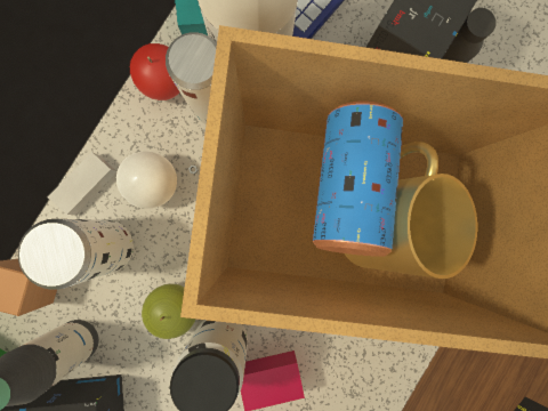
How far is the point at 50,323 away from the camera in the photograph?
1.500 ft

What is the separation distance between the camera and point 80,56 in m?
0.920

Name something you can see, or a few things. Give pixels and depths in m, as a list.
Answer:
- box (432, 2): 0.325 m
- bottle (31, 369): 0.338 m
- block (271, 381): 0.420 m
- ball (146, 179): 0.404 m

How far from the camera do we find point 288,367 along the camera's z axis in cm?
42.1

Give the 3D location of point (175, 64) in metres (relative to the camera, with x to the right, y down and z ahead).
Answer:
(-0.089, -0.128, 0.342)

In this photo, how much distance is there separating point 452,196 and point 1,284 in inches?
18.35

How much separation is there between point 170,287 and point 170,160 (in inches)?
6.24

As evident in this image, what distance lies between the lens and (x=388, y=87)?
298 mm

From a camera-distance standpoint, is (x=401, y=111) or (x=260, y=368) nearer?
(x=401, y=111)

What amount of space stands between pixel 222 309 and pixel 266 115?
9.66 inches

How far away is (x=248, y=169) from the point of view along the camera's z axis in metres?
0.471

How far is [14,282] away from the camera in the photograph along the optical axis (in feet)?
1.289

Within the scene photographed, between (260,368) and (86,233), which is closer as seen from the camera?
(86,233)

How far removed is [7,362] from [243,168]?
30.9 centimetres

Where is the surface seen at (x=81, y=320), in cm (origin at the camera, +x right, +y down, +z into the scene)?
(-23.8, 14.3, 45.7)

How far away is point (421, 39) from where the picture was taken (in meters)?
0.323

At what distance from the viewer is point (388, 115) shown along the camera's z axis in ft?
0.985

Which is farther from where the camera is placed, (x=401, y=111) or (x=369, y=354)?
(x=369, y=354)
